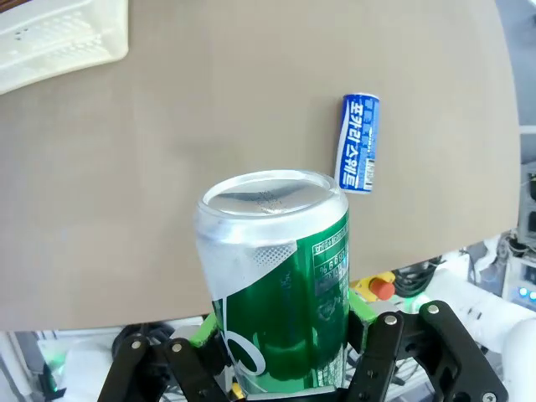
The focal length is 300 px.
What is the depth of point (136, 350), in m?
0.097
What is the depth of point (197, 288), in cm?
40.4
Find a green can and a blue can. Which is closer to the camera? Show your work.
Green can: at (280, 285), depth ~ 9.2 cm
Blue can: at (358, 142), depth ~ 38.0 cm
Compare the depths: 9.2 < 38.0
Closer: green can
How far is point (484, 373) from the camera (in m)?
0.067
